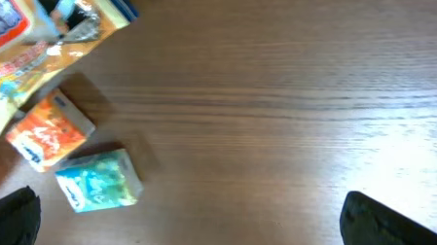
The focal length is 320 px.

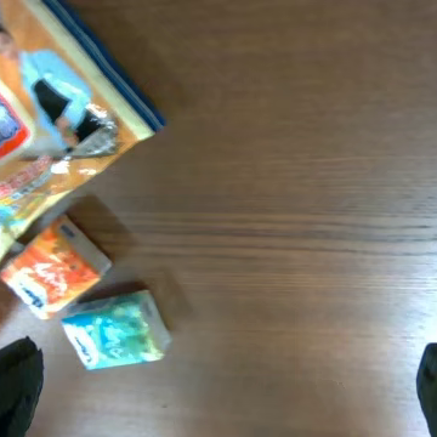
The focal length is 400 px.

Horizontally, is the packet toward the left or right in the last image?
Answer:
left
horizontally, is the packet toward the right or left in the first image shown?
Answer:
left
